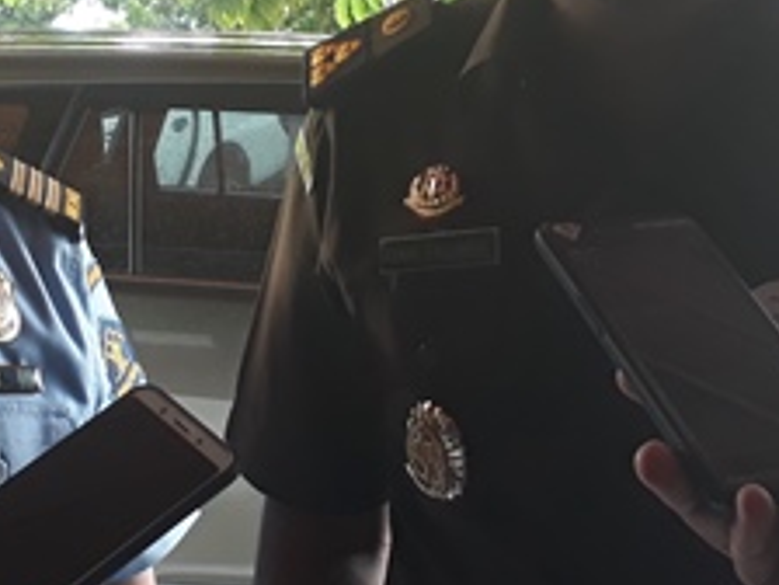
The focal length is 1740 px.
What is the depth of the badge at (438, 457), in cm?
84.0
